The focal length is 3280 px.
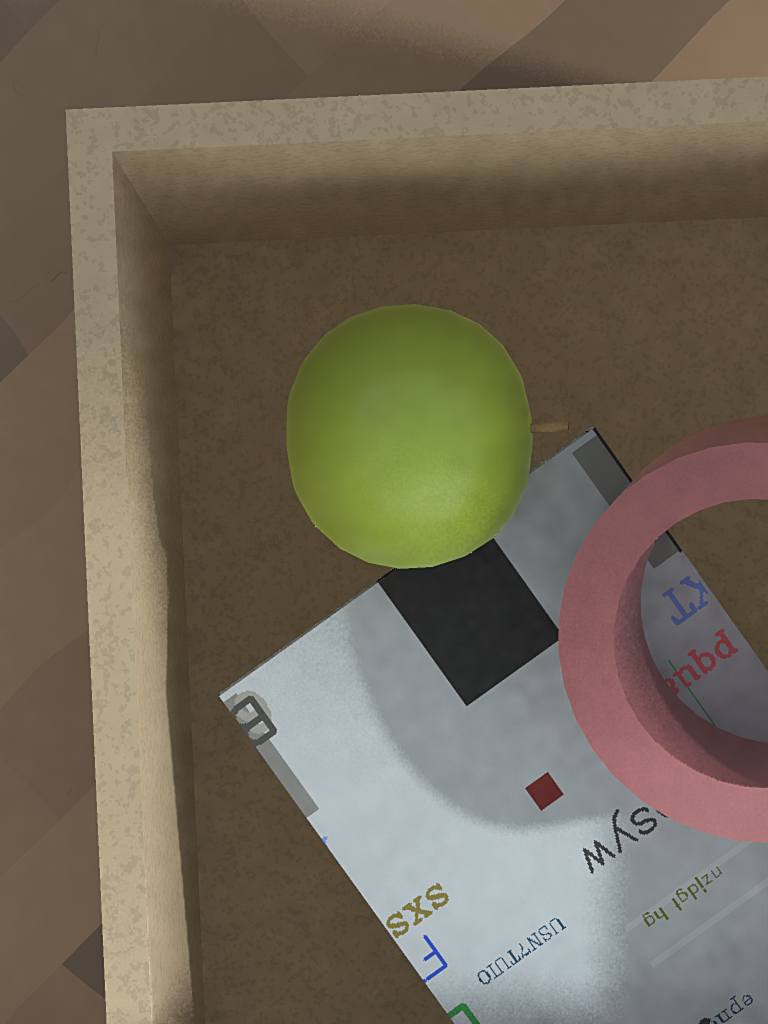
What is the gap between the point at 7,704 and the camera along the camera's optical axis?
102.3 centimetres

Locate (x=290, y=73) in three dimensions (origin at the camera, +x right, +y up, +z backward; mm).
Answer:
(-29, 137, -1028)

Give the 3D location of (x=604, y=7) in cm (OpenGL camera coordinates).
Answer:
(6.9, 15.8, -102.9)

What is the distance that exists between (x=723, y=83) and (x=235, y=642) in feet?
0.949

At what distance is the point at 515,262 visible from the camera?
102.4cm

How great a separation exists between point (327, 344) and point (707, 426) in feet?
0.636

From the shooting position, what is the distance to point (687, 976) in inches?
35.70

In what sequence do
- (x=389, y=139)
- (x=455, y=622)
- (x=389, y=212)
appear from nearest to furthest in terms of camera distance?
(x=389, y=139), (x=455, y=622), (x=389, y=212)

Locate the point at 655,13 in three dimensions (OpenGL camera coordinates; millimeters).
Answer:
(85, 156, -1028)

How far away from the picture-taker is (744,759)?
2.875ft

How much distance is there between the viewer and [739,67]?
1028mm

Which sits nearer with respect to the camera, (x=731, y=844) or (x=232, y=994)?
(x=731, y=844)

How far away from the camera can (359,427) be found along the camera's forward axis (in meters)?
0.848

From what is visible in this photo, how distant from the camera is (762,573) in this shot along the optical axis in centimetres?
102.1

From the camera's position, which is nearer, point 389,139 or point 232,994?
point 389,139

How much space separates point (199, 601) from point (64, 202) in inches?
5.19

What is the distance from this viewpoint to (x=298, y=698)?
2.950 ft

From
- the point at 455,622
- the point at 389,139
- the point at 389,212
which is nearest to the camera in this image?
the point at 389,139

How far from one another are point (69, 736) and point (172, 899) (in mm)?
137

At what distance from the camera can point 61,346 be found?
1026 millimetres

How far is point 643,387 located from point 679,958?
19.9 cm

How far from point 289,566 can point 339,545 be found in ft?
0.484

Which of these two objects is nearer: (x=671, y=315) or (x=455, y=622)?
(x=455, y=622)
